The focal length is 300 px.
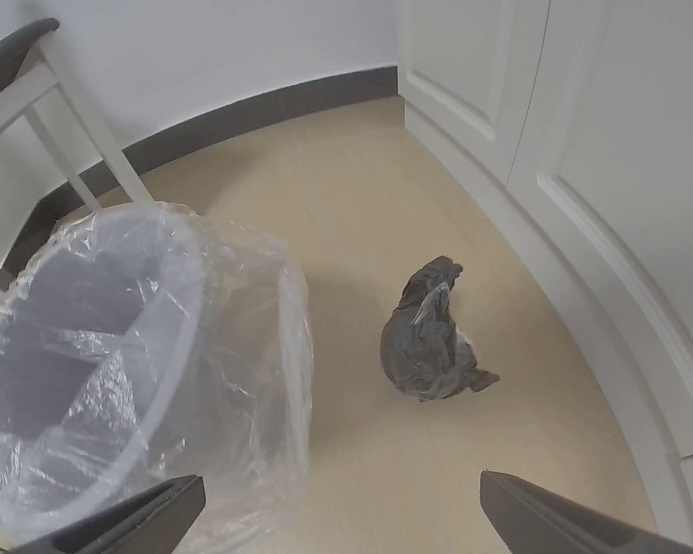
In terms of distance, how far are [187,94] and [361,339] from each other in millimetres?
766

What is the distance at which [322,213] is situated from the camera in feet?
1.79

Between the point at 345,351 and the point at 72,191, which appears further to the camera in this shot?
the point at 72,191

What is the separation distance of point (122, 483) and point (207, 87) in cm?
87.2

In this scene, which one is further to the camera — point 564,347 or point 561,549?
point 564,347

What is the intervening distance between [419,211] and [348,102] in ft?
1.67

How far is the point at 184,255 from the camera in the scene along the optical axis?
0.16 m

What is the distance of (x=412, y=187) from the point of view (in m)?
0.57

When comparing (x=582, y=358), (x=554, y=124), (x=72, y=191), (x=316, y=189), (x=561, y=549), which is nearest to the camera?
(x=561, y=549)

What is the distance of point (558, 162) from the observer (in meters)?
0.30

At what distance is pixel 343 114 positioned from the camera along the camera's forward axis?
2.656 ft

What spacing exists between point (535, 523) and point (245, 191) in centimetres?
67.6

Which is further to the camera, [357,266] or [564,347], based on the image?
[357,266]

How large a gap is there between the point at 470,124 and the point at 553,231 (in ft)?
0.71

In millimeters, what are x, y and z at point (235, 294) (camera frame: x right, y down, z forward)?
(-63, 9, 167)

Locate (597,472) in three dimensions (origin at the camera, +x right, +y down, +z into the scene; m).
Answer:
(0.300, 0.213, 0.242)

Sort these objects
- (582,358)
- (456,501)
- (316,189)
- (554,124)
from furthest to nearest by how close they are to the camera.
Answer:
(316,189)
(582,358)
(554,124)
(456,501)

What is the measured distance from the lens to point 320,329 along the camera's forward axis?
399 mm

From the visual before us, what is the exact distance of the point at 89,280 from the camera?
0.695 ft

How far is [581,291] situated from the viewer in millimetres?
315

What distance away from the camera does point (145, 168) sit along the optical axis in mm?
768

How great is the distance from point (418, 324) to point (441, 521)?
0.713 ft

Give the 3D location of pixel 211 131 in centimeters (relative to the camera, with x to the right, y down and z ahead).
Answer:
(-36.8, -41.4, 77.4)
